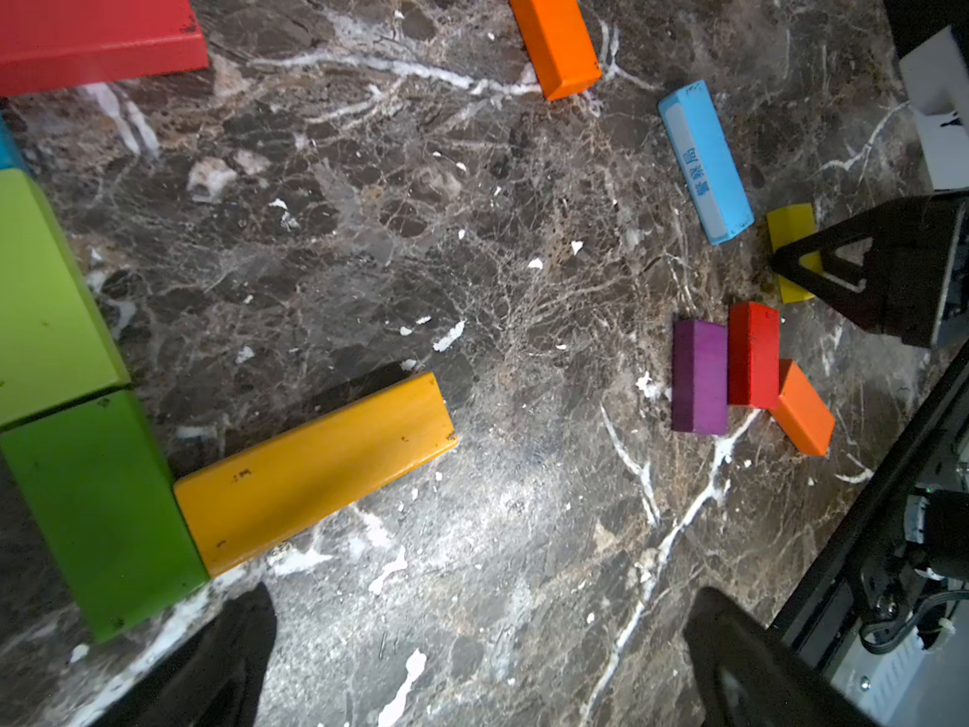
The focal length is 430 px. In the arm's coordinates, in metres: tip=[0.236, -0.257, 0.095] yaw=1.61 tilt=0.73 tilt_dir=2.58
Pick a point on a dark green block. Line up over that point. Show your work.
Dark green block: pixel (101, 504)
Spot straight below the gripper: (380, 526)
Offset right in the picture ≈ -0.083 m
Offset up in the picture ≈ 0.018 m
Picture right, in the arm's axes = (cos(yaw), sin(yaw)) = (cos(1.61), sin(1.61)) = (-0.039, 0.999)
Picture up, in the arm's axes = (-sin(yaw), cos(yaw)) = (-0.999, -0.039)
Move = offset right · picture right + offset up · picture up = -0.083 · (-0.039, 0.999) + 0.018 · (-0.999, -0.039) = (-0.015, -0.084) m
Goal = tip + move = (0.236, -0.257) + (-0.015, -0.084) = (0.221, -0.341) m
Length of the move = √((-0.015)² + (-0.084)²) = 0.085 m
Lined up to begin with (within 0.02 m)? 0.085 ≥ 0.02, so no
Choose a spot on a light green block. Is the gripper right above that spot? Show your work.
Light green block: pixel (1, 296)
Spot straight below the gripper: (380, 526)
Offset right in the picture ≈ -0.107 m
Offset up in the picture ≈ 0.070 m
Picture right, in the arm's axes = (cos(yaw), sin(yaw)) = (cos(1.61), sin(1.61)) = (-0.039, 0.999)
Picture up, in the arm's axes = (-sin(yaw), cos(yaw)) = (-0.999, -0.039)
Move = offset right · picture right + offset up · picture up = -0.107 · (-0.039, 0.999) + 0.070 · (-0.999, -0.039) = (-0.066, -0.110) m
Goal = tip + move = (0.236, -0.257) + (-0.066, -0.110) = (0.170, -0.367) m
Length of the move = √((-0.066)² + (-0.110)²) = 0.128 m
Lined up (within 0.02 m)? 0.128 ≥ 0.02, so no
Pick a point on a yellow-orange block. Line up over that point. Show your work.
Yellow-orange block: pixel (316, 468)
Spot straight below the gripper: (380, 526)
Offset right in the picture ≈ -0.027 m
Offset up in the picture ≈ 0.024 m
Picture right, in the arm's axes = (cos(yaw), sin(yaw)) = (cos(1.61), sin(1.61)) = (-0.039, 0.999)
Picture up, in the arm's axes = (-sin(yaw), cos(yaw)) = (-0.999, -0.039)
Move = offset right · picture right + offset up · picture up = -0.027 · (-0.039, 0.999) + 0.024 · (-0.999, -0.039) = (-0.023, -0.028) m
Goal = tip + move = (0.236, -0.257) + (-0.023, -0.028) = (0.213, -0.285) m
Length of the move = √((-0.023)² + (-0.028)²) = 0.036 m
Lined up to begin with (within 0.02 m)? 0.036 ≥ 0.02, so no
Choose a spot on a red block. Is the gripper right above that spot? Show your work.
Red block: pixel (74, 38)
Spot straight below the gripper: (380, 526)
Offset right in the picture ≈ -0.097 m
Offset up in the picture ≈ 0.143 m
Picture right, in the arm's axes = (cos(yaw), sin(yaw)) = (cos(1.61), sin(1.61)) = (-0.039, 0.999)
Picture up, in the arm's axes = (-sin(yaw), cos(yaw)) = (-0.999, -0.039)
Move = offset right · picture right + offset up · picture up = -0.097 · (-0.039, 0.999) + 0.143 · (-0.999, -0.039) = (-0.139, -0.102) m
Goal = tip + move = (0.236, -0.257) + (-0.139, -0.102) = (0.097, -0.359) m
Length of the move = √((-0.139)² + (-0.102)²) = 0.172 m
Lined up (within 0.02 m)? 0.172 ≥ 0.02, so no
